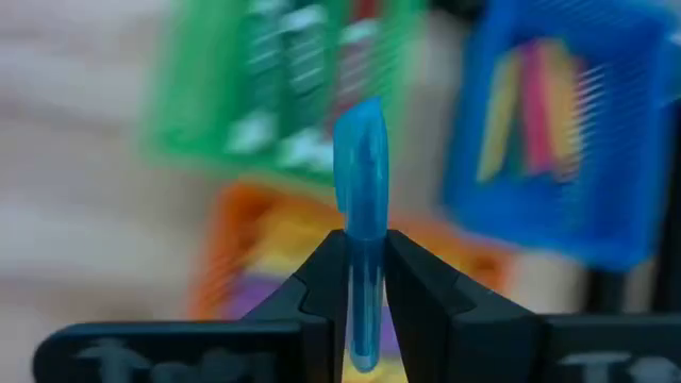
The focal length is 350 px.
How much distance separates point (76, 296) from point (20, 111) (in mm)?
115

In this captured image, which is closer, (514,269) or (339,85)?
(339,85)

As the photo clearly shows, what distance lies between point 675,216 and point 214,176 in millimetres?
331

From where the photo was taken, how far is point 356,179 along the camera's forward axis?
0.095 m

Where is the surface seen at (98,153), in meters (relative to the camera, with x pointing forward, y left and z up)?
(0.209, 0.146, 0.022)

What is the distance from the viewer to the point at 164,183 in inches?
8.40

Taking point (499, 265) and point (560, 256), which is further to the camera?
point (560, 256)

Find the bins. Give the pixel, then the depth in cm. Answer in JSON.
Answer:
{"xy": [266, 96], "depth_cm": 20.6}

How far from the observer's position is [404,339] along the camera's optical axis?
0.282ft

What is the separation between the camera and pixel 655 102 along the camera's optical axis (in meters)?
0.209

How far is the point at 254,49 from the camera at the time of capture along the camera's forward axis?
20.6cm

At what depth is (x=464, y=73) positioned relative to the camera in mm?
238

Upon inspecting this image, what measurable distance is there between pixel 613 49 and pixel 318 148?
0.693ft

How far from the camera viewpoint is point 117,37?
21.3 centimetres

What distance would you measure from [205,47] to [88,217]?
4.90 inches

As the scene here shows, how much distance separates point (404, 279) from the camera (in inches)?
3.34

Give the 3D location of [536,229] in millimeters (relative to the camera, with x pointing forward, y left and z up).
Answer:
(237, -137, -28)

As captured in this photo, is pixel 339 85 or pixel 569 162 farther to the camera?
pixel 569 162
